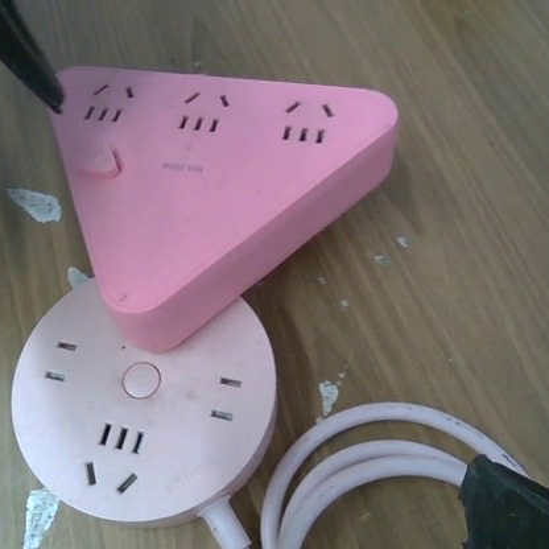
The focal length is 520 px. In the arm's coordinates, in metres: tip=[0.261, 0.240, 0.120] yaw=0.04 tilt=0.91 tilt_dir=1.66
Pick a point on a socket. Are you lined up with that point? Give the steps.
Socket: pixel (202, 177)
Spot straight below the gripper: (244, 529)
Offset right in the picture ≈ -0.011 m
Offset up in the picture ≈ 0.118 m
Picture right, in the arm's axes = (cos(yaw), sin(yaw)) = (cos(0.04), sin(0.04)) = (0.999, 0.040)
Picture up, in the arm's axes = (-sin(yaw), cos(yaw)) = (-0.040, 0.999)
Move = offset right · picture right + offset up · picture up = -0.011 · (0.999, 0.040) + 0.118 · (-0.040, 0.999) = (-0.016, 0.117) m
Target = tip + move = (0.261, 0.240) + (-0.016, 0.117) = (0.245, 0.357) m
Length of the move = √((-0.016)² + 0.117²) = 0.118 m
Lined up (within 0.02 m)? 0.118 ≥ 0.02, so no
